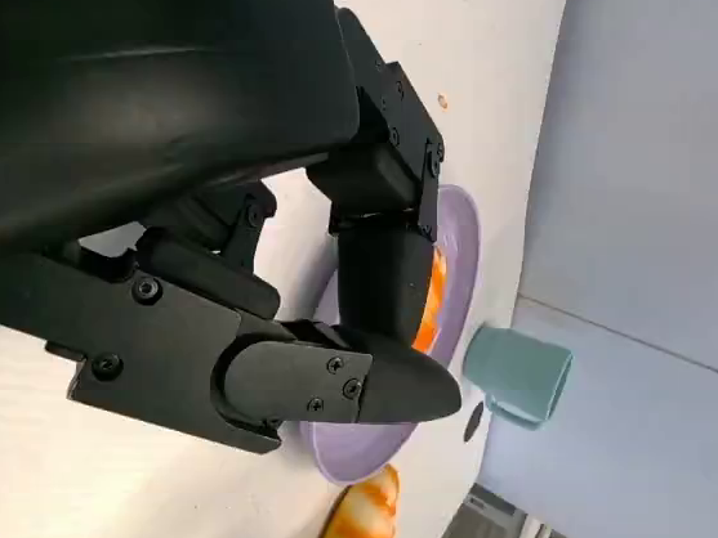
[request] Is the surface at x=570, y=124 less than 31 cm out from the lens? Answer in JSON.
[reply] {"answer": false}
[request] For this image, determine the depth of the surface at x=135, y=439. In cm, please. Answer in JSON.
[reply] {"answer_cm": 19.3}
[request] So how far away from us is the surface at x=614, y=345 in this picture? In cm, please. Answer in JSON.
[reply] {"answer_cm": 59.7}
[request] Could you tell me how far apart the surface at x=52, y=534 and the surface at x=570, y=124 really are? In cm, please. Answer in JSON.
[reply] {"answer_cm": 54.2}
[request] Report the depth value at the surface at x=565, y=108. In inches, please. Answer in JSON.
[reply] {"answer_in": 20.8}
